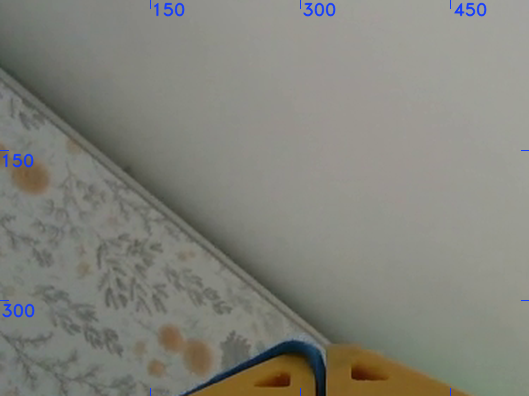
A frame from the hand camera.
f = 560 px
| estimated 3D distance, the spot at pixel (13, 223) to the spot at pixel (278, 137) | 28 centimeters |
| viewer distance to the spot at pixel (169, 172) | 68 centimeters |
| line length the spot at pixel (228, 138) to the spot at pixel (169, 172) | 10 centimeters |
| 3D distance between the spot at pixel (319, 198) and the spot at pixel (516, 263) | 25 centimeters |
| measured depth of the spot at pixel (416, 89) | 53 centimeters |
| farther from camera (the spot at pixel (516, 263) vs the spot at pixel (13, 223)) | the spot at pixel (516, 263) |
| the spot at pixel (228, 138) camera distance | 63 centimeters |
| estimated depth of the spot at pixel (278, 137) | 61 centimeters |
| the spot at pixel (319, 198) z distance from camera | 66 centimeters |
